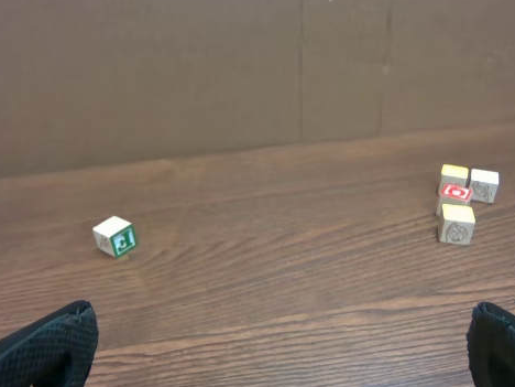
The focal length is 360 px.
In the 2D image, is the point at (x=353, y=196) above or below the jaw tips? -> Above.
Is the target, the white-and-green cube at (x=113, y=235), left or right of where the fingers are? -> left
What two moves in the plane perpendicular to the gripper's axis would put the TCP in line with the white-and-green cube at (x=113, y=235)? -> Left by 16.9 centimetres, down by 12.7 centimetres.
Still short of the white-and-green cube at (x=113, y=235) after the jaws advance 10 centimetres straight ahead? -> Yes.
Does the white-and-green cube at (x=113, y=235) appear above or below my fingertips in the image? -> Above.
